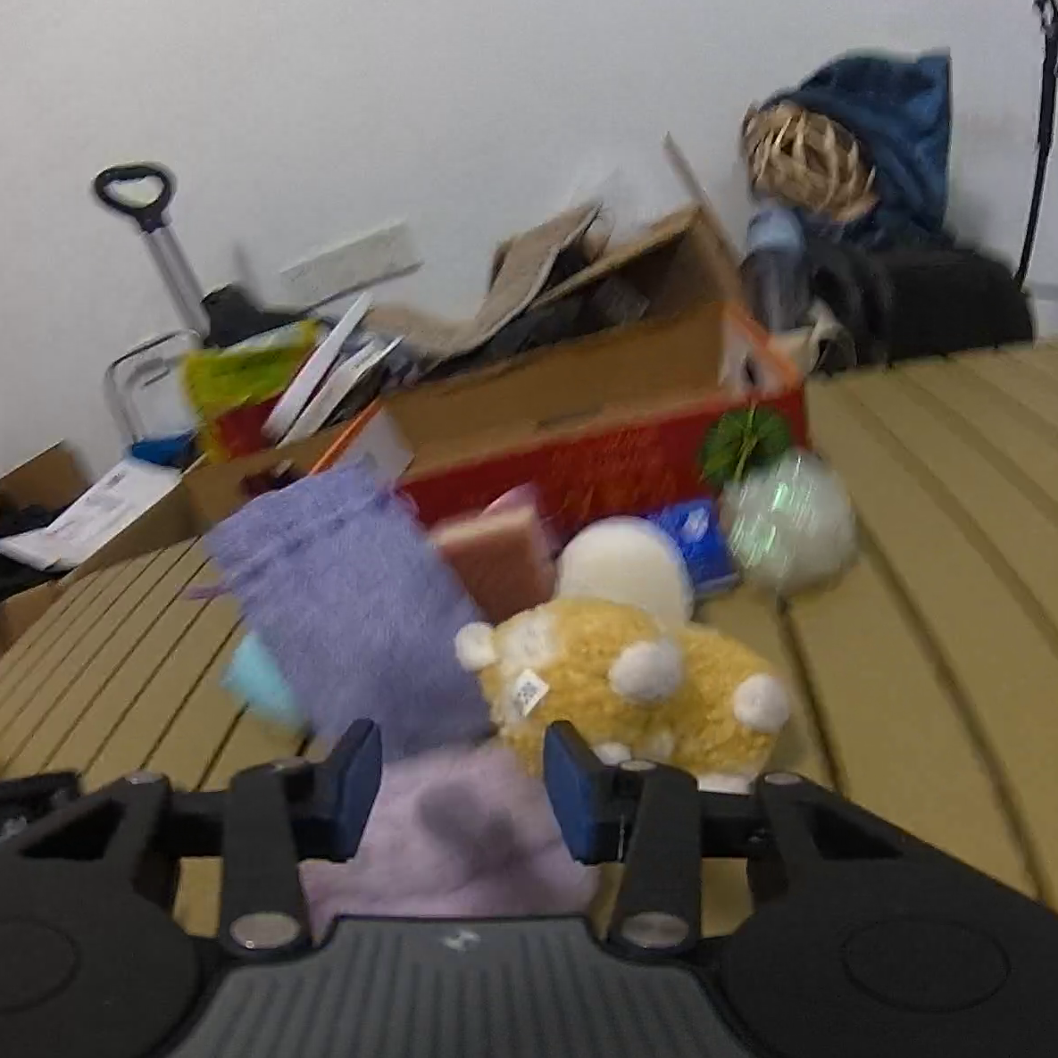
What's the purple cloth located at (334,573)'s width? About 3.3 in.
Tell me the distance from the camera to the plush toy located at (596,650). About 7.8 in.
